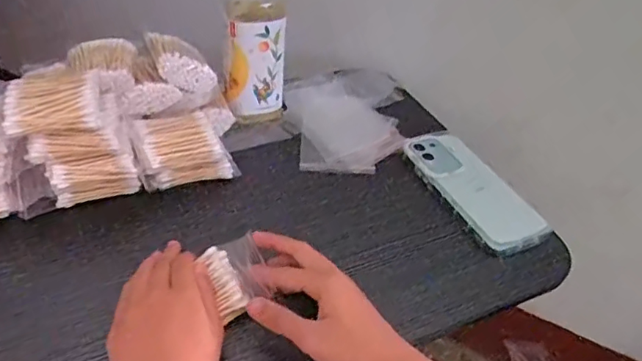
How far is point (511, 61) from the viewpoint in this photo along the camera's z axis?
0.606 m

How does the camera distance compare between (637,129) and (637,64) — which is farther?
(637,129)

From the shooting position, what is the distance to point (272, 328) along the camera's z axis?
38.4cm

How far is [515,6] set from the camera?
0.573m

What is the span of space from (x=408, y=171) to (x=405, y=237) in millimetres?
70

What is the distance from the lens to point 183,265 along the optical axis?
1.387ft

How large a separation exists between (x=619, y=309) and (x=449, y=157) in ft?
1.310

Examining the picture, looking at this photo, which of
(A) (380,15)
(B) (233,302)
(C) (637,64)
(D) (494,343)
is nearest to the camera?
(B) (233,302)

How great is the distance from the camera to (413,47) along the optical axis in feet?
2.436

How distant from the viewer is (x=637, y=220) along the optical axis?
2.071 feet

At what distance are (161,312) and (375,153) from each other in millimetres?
283

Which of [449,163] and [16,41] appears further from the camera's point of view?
[16,41]

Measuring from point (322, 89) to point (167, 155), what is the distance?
23.4cm

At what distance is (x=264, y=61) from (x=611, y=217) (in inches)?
17.83

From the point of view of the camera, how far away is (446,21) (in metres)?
0.679

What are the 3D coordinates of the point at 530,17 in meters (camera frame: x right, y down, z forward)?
(0.218, -0.169, 0.561)

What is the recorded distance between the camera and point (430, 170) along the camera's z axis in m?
0.558

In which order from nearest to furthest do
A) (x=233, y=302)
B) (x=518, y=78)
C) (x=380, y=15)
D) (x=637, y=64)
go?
(x=233, y=302) < (x=637, y=64) < (x=518, y=78) < (x=380, y=15)

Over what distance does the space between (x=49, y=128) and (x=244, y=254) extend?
18.8 cm

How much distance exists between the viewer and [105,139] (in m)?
0.453

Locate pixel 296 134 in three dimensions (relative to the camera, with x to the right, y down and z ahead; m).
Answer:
(-0.027, -0.050, 0.587)

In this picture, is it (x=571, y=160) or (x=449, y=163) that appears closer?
(x=449, y=163)

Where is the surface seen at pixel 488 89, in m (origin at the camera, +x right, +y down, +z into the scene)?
(0.206, -0.111, 0.662)
